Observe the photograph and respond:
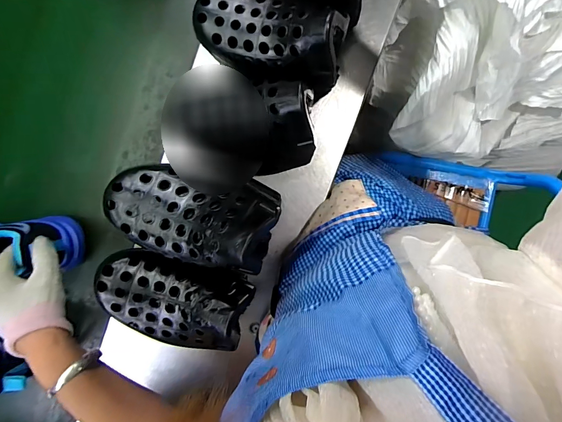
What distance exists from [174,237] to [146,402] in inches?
11.28

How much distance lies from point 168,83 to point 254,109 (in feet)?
0.497

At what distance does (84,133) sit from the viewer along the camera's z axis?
71.1 cm

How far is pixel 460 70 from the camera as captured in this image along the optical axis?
1.613ft

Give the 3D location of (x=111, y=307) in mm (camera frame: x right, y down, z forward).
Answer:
(-157, 89, 318)

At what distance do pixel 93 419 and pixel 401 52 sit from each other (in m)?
0.708

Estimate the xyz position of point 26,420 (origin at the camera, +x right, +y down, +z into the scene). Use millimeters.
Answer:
(-410, 337, 559)

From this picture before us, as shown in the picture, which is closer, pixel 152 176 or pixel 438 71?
pixel 152 176

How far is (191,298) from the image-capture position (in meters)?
0.307

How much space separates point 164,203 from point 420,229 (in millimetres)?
268

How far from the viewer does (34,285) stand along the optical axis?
1.244 ft

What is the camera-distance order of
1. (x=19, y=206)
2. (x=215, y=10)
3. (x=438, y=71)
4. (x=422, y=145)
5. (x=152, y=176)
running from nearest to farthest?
(x=152, y=176) → (x=215, y=10) → (x=438, y=71) → (x=422, y=145) → (x=19, y=206)

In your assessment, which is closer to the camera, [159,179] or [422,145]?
[159,179]

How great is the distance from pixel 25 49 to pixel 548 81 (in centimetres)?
121.2

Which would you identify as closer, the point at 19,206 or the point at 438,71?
the point at 438,71

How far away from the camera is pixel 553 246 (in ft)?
0.517

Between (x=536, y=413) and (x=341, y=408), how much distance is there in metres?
0.086

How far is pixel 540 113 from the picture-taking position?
60.9 centimetres

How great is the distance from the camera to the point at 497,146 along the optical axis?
0.656m

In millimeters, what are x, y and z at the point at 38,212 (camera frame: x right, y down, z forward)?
(-474, 2, 678)

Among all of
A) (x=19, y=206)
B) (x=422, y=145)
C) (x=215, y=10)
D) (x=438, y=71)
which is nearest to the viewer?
(x=215, y=10)

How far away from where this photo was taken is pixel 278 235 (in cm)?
48.6

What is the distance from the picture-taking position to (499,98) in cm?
51.9
